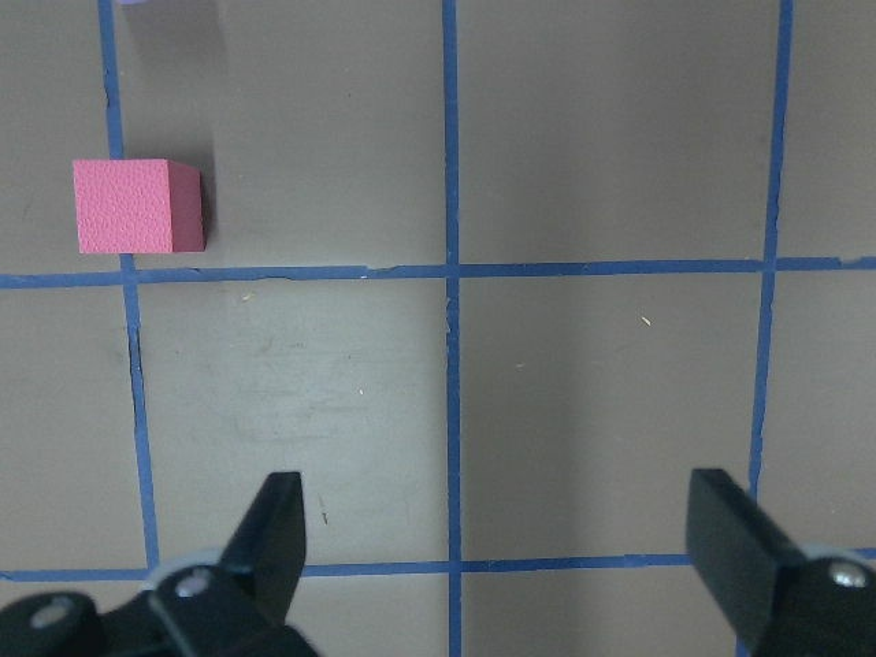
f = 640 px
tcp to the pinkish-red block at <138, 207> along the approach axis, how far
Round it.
26 cm
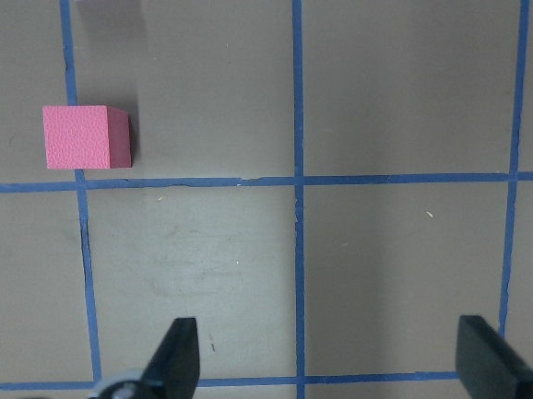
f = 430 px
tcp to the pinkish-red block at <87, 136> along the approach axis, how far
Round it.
26 cm
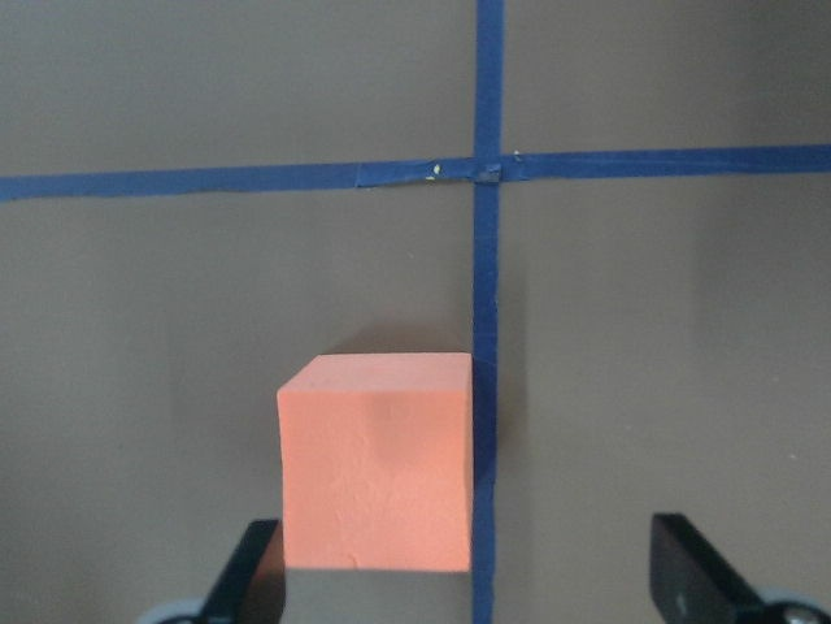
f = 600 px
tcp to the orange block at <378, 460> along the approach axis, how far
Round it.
3 cm
